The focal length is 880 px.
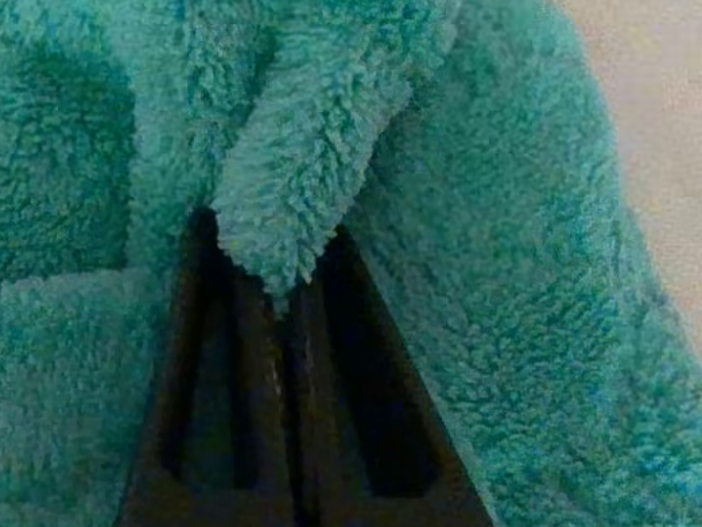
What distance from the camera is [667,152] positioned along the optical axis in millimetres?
202

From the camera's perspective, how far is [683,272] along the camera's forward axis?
0.647 feet

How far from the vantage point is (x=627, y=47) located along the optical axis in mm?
206

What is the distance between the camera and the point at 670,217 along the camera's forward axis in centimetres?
19.9

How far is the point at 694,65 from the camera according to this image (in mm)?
208

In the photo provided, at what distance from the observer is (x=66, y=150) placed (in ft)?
0.409

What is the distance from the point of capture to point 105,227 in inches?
5.02

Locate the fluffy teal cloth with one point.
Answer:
(80,171)
